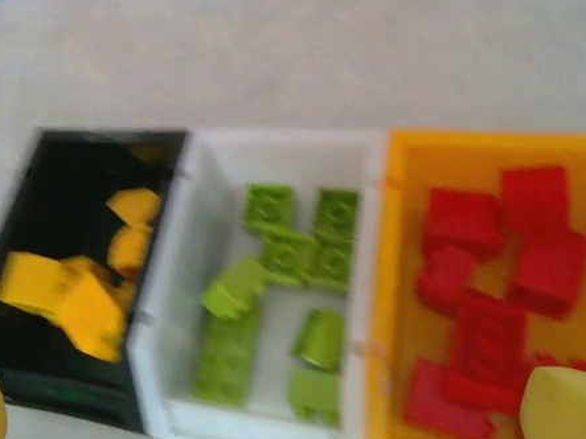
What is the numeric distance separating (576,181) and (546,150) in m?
0.027

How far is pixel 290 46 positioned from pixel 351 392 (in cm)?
30.5

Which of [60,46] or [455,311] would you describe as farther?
[60,46]

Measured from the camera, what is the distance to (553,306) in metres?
0.294

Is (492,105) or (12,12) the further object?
(12,12)

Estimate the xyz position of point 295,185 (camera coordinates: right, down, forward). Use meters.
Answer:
(0.001, -0.023, 0.354)

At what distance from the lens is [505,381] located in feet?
0.831

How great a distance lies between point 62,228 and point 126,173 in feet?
0.202

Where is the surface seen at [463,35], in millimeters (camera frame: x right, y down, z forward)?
(134, -145, 414)

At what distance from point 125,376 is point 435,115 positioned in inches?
10.85

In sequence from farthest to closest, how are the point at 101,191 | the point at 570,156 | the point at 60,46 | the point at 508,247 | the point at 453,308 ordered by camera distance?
the point at 60,46 > the point at 101,191 > the point at 508,247 > the point at 453,308 > the point at 570,156

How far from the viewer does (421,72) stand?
406 millimetres

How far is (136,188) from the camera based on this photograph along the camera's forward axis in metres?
0.395

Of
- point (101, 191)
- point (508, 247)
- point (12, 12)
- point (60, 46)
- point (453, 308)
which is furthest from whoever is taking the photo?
point (12, 12)

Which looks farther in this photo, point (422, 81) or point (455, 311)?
point (422, 81)

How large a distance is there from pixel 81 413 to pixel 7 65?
0.388 metres

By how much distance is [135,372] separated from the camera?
0.275m

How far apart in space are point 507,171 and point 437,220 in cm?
4.7

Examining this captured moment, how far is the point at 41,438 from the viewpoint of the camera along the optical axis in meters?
0.340

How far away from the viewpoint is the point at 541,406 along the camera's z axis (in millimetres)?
92

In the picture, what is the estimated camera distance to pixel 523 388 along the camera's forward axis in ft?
0.825

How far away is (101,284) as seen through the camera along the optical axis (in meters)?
0.307

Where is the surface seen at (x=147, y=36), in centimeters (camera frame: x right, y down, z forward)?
(-14.1, -17.8, 48.9)
